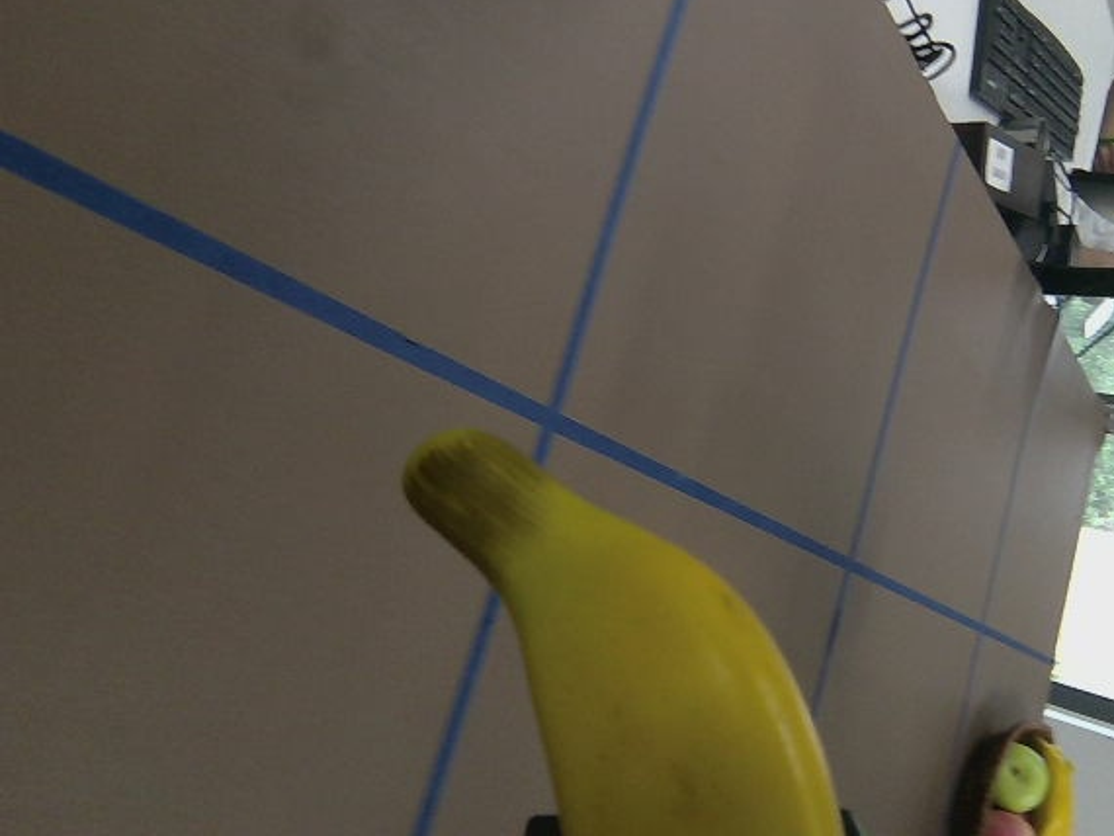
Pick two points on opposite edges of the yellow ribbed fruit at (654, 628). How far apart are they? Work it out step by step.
Real size ≈ 3.2 cm
Opposite edges: (530, 686), (734, 591)
Apparent size = sqrt((734 - 530)^2 + (686 - 591)^2) = 225 px
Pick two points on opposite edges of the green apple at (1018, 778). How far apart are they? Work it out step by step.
Real size ≈ 6.7 cm
Opposite edges: (997, 768), (1046, 793)
Apparent size = sqrt((1046 - 997)^2 + (793 - 768)^2) = 55 px
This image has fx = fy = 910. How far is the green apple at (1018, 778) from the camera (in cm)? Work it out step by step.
Depth = focal length * real size / apparent size = 910 * 6.7 / 55 = 110.9 cm
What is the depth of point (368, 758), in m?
0.395
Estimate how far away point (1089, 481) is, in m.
1.397
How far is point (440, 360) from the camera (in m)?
0.400
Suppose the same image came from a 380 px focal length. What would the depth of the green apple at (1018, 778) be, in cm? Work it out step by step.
Depth = focal length * real size / apparent size = 380 * 6.7 / 55 = 46.3 cm
